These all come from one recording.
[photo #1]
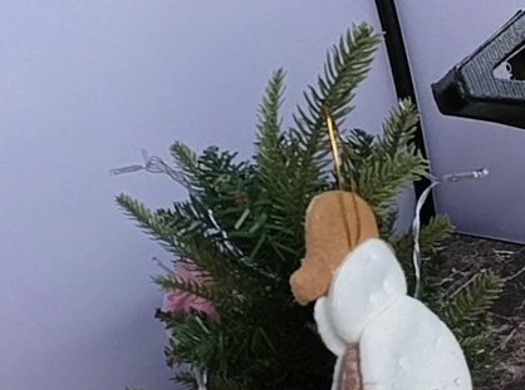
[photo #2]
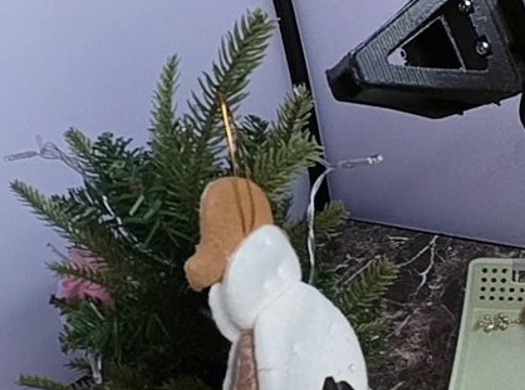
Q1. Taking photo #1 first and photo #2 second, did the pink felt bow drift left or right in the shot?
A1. left

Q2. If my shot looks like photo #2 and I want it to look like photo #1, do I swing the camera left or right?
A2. left

